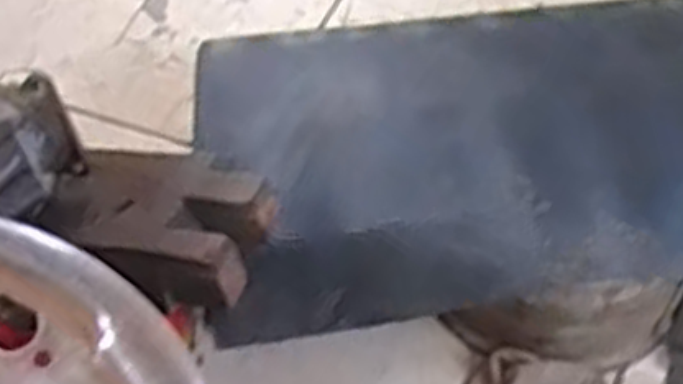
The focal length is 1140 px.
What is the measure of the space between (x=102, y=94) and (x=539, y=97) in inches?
17.62

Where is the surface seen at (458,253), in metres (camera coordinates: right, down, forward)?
(0.089, 0.047, 0.858)

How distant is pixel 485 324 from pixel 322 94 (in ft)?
0.766

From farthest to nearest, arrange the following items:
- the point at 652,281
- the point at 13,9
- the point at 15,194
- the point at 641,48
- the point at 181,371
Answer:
the point at 13,9 > the point at 641,48 > the point at 652,281 > the point at 15,194 > the point at 181,371

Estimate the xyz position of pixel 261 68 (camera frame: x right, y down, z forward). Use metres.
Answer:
(-0.069, -0.107, 0.989)

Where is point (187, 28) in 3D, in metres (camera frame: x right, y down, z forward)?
(-0.156, -0.166, 1.169)

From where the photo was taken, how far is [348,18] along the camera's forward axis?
1166 millimetres

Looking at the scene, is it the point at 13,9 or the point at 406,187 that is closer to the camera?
the point at 406,187

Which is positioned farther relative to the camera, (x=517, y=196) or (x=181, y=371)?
(x=517, y=196)

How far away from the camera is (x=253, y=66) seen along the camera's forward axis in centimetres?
99.8

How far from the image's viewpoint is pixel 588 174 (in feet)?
2.876

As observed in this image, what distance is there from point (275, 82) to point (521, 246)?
259 mm

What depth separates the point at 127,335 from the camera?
1.673ft

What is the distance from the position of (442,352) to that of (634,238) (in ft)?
0.614

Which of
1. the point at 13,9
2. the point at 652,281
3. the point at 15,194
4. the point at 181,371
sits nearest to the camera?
the point at 181,371

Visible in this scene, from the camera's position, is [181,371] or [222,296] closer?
[181,371]

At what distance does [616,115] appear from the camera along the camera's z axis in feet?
2.969

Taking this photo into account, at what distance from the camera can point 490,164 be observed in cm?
86.9

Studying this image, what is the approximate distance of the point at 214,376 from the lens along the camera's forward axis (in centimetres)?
91.0

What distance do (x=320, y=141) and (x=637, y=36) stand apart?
0.301m

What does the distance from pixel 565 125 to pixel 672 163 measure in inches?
3.55

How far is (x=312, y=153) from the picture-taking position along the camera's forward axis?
90.7 cm

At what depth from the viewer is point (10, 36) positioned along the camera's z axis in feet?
3.803
